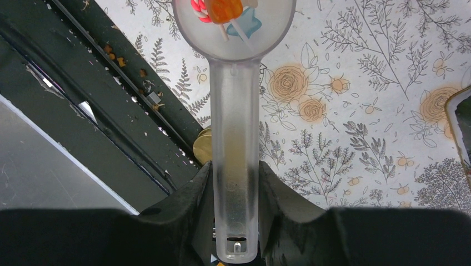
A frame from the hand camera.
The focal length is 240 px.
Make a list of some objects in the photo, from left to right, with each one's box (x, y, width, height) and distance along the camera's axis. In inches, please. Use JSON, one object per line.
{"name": "gold coin", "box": [193, 135, 19, 29], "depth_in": 11.4}
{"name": "blue star candy", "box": [227, 8, 35, 30], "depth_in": 4.1}

